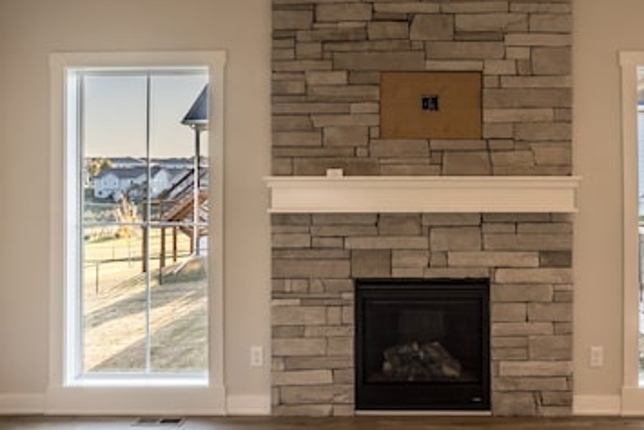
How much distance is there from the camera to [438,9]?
364 centimetres

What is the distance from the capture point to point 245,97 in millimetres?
3820

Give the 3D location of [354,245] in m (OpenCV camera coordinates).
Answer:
(0.20, 0.18, 3.70)

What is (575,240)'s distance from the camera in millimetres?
3549

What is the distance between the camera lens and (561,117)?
3.54 meters

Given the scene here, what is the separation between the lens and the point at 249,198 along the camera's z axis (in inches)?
150

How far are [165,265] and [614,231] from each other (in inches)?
106

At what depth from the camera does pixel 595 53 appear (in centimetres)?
355

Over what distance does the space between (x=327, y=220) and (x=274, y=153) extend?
494 mm

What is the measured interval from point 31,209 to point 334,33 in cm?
205

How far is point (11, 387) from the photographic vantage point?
3.97 metres

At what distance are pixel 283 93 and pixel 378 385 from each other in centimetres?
179

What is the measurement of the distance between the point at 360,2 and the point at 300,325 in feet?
6.26

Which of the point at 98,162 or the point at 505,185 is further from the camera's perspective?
the point at 98,162

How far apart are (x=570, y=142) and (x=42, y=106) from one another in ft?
10.2

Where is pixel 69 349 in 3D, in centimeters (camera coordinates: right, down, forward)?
(-147, 80, 398)

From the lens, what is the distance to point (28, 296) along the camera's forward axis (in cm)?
397

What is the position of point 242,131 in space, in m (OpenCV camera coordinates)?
(-0.45, -0.49, 3.82)

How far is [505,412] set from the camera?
11.6ft
